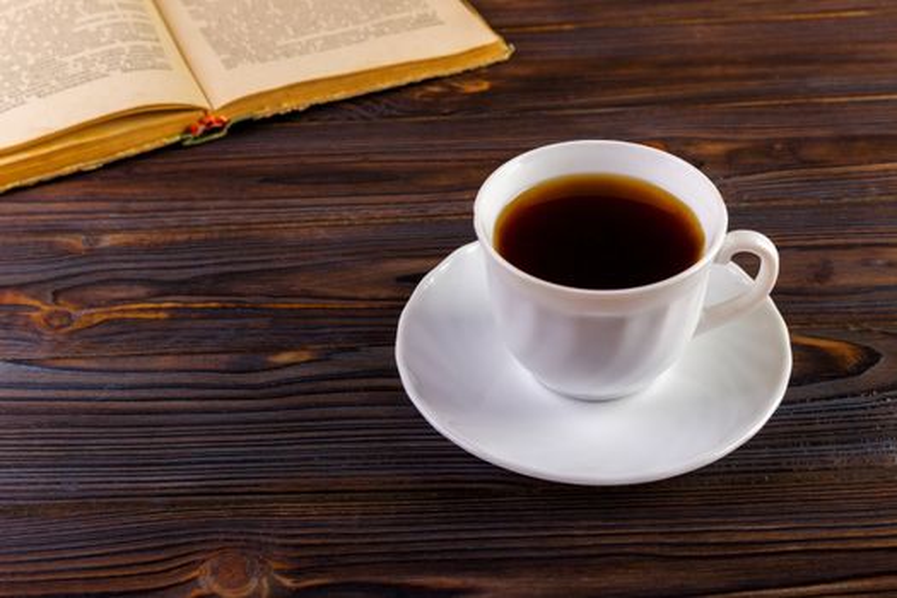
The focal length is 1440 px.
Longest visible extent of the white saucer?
13.3 cm
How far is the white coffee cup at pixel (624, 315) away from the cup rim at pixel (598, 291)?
1.4 cm
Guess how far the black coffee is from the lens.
53.0 cm
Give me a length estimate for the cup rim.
8.5 cm
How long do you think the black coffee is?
7.5 cm
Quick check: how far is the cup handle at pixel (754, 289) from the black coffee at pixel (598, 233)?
6.1 cm
